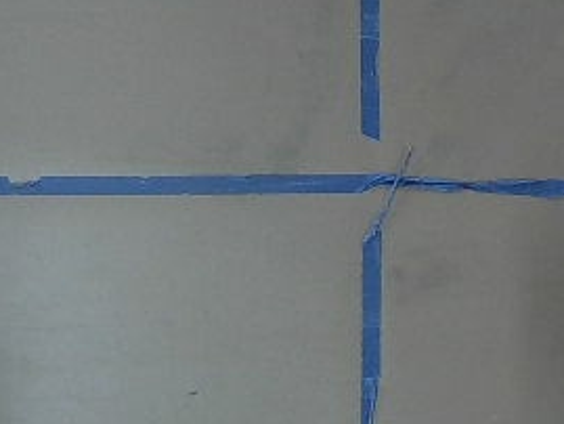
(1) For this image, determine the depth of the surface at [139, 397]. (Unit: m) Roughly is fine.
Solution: 0.52
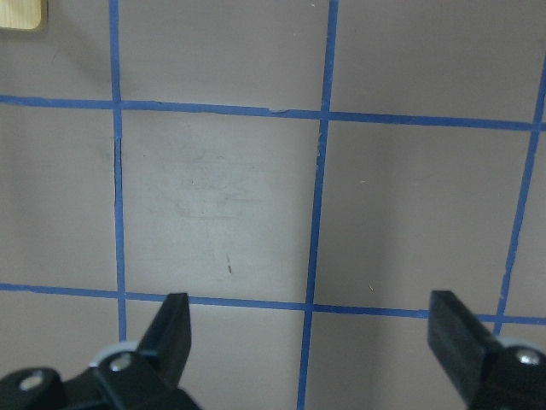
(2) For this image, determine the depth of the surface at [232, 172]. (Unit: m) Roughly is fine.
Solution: 0.47
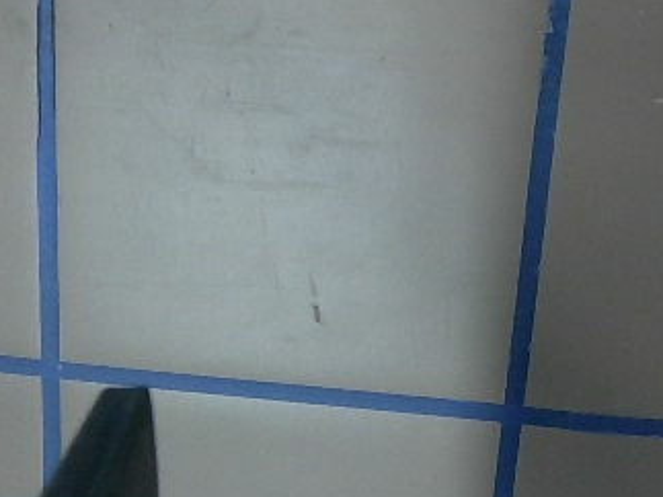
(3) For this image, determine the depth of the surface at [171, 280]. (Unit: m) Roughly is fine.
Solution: 0.49
